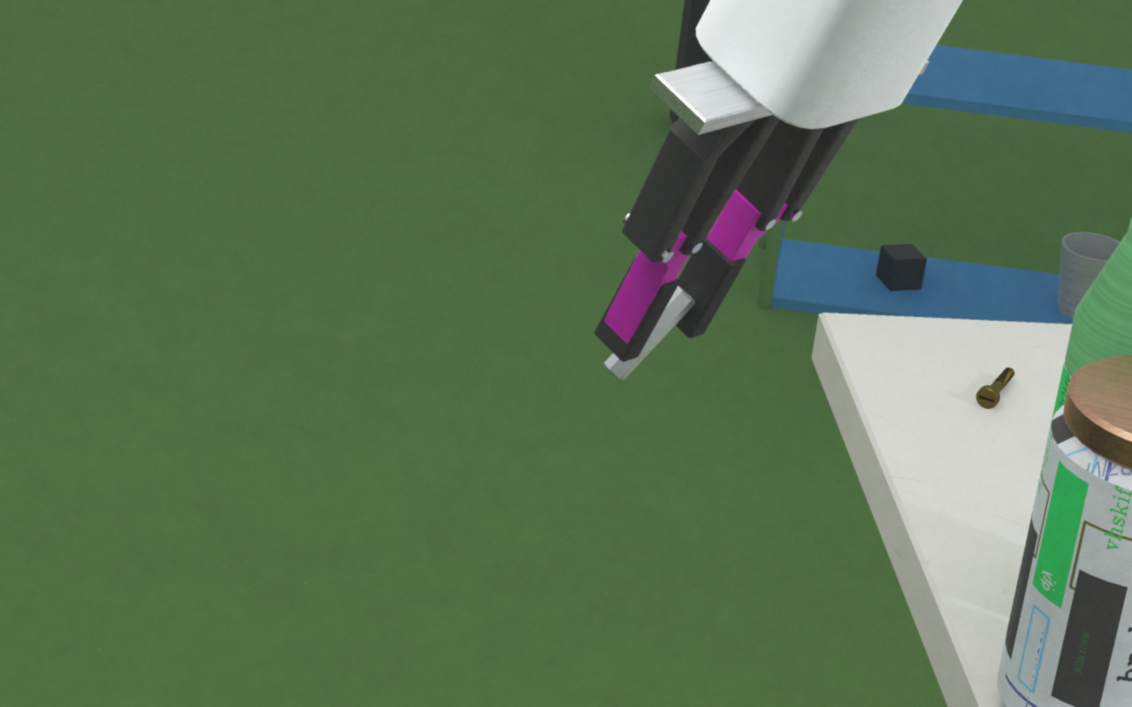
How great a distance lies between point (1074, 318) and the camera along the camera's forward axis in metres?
1.145

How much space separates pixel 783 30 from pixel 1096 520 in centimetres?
30.1

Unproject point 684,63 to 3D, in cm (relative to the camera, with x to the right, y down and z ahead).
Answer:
(14.6, -35.8, 340.0)

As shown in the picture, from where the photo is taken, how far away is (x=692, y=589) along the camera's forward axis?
2498 millimetres

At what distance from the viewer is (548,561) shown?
2514 mm

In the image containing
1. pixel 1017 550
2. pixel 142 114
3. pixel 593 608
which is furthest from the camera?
pixel 142 114

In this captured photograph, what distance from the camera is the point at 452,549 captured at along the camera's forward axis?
99.01 inches

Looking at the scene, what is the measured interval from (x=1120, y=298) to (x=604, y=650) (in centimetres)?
131.6

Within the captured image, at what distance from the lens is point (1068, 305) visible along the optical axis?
3054 millimetres

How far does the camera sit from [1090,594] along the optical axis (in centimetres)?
106.8

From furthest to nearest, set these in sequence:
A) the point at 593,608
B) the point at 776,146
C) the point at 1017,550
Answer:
the point at 593,608
the point at 1017,550
the point at 776,146

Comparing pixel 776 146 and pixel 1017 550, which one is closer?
pixel 776 146

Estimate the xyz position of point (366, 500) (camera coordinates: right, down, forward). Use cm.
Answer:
(-18.6, 13.7, 257.5)

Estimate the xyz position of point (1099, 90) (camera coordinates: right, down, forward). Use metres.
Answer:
(0.575, -0.283, 2.974)

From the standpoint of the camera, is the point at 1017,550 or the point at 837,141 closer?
the point at 837,141

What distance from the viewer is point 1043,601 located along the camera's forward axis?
1.088m

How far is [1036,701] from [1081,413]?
125 millimetres

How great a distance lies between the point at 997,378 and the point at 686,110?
1.871 feet

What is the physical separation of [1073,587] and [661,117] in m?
2.441

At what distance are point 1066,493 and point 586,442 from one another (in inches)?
65.47

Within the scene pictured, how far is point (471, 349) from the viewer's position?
2.867 metres

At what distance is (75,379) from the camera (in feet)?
8.929
